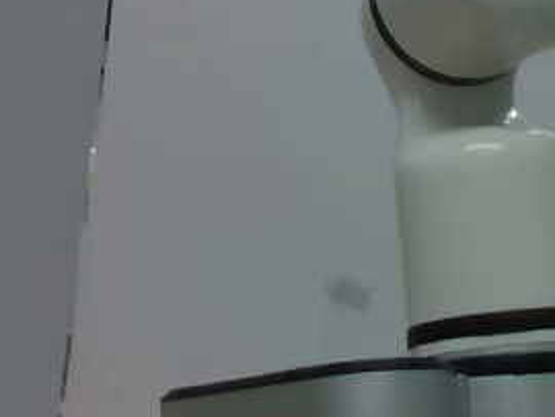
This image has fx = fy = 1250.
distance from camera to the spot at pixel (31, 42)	85 cm.
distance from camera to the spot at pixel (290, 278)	91 cm.
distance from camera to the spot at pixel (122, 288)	92 cm.
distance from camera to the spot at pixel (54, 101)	88 cm.
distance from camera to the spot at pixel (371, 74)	92 cm.
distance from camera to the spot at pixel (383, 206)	91 cm.
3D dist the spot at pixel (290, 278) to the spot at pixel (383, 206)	9 cm.
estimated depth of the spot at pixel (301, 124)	92 cm.
